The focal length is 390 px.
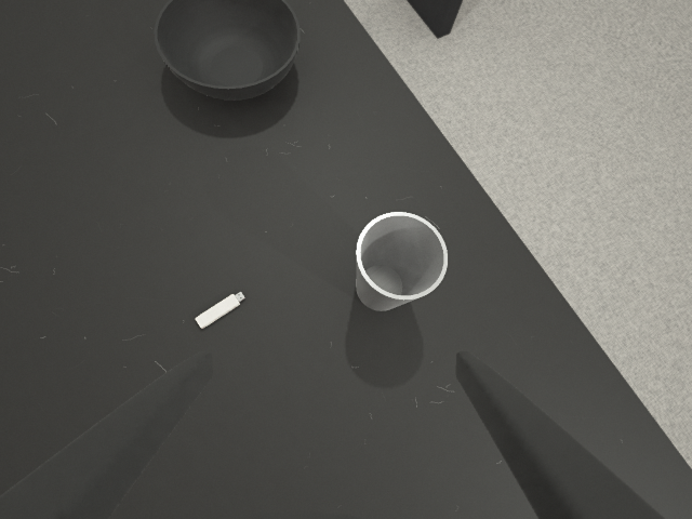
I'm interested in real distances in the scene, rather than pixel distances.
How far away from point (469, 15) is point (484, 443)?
1958mm

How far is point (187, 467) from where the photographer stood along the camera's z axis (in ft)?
1.080

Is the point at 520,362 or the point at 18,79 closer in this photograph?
the point at 520,362

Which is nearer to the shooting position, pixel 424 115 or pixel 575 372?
pixel 575 372

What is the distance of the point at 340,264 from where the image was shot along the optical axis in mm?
396

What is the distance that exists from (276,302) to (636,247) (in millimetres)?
1599

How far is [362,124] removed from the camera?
451mm

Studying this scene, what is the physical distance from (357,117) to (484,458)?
376 mm

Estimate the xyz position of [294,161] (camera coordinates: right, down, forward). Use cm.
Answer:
(-5.6, -10.7, 42.9)

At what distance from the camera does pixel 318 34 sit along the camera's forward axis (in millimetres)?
488

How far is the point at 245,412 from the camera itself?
346 mm

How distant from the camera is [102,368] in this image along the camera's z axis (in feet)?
1.140

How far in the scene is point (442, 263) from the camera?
0.300 metres

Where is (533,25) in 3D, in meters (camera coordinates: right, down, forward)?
(0.859, -1.072, 1.791)

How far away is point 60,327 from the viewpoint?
35.5 cm

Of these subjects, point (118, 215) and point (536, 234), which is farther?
point (536, 234)

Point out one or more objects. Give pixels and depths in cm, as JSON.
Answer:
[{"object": "plug", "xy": [220, 309], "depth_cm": 36.6}, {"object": "cup", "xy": [398, 261], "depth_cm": 37.6}]

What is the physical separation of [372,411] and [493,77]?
171.8 centimetres
